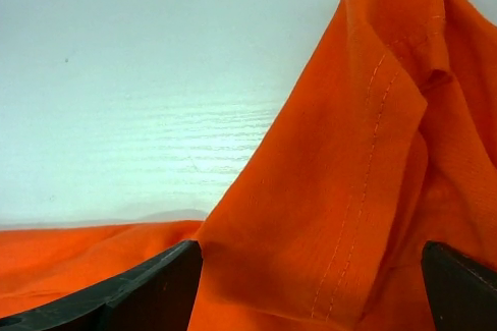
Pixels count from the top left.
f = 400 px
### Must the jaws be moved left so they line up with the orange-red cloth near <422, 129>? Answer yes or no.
No

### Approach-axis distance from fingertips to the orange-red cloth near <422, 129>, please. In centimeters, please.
4cm

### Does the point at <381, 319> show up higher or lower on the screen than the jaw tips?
Lower

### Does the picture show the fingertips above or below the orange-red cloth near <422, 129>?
Below

